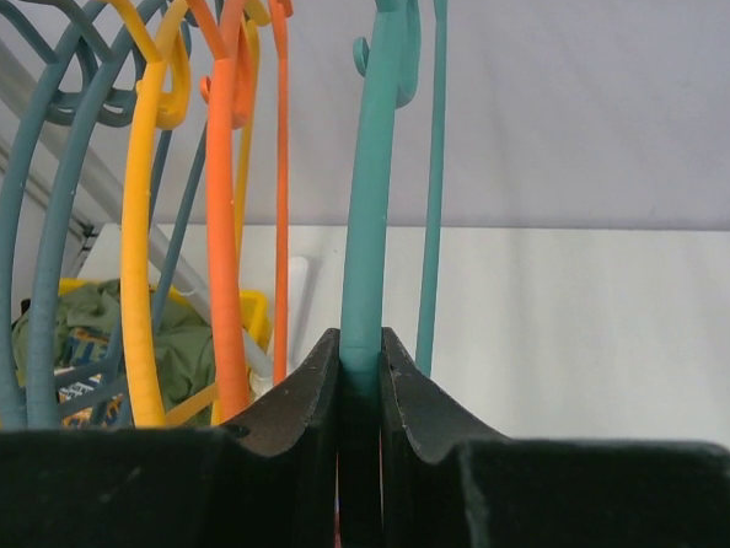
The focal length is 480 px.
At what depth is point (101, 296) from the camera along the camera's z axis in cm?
65.2

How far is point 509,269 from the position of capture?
0.669 meters

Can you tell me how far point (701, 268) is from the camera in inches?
24.37

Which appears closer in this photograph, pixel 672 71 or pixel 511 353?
pixel 672 71

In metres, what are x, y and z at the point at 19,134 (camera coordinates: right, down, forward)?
(-0.152, -0.061, 0.211)

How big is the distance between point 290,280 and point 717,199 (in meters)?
0.579

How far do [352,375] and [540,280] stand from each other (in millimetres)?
586

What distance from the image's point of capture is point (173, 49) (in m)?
0.219

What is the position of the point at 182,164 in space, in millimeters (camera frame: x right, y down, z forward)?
(-268, -162, 707)

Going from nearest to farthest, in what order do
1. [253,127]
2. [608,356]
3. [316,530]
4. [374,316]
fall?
[316,530] → [374,316] → [608,356] → [253,127]

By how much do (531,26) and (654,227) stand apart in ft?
1.202

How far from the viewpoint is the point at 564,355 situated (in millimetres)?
590

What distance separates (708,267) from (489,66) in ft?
1.311

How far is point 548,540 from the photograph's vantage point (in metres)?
0.030

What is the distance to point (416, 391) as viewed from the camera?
0.313 ft

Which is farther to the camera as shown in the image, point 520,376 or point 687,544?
point 520,376

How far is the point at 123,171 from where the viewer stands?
29.02 inches

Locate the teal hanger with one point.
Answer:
(370, 194)
